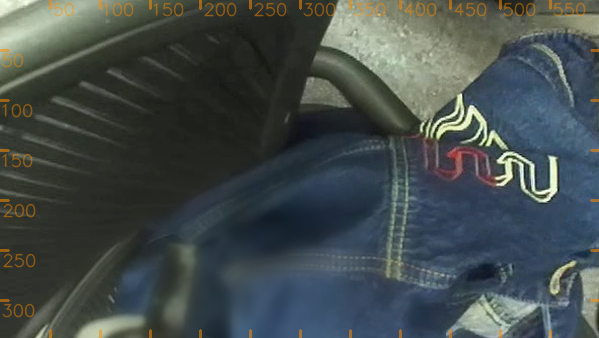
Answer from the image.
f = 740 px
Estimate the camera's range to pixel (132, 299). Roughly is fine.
About 78cm from the camera.
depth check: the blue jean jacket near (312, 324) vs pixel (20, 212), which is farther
Probably the blue jean jacket near (312, 324).
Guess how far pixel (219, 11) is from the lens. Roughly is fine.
Roughly 25cm from the viewpoint.
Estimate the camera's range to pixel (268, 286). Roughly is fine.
44cm.
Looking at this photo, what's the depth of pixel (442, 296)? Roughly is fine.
43cm, roughly.
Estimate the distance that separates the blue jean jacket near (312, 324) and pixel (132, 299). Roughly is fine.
I get 37cm.
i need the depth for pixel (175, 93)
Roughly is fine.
It's roughly 30cm from the lens.
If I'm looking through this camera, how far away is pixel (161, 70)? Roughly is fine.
27cm.
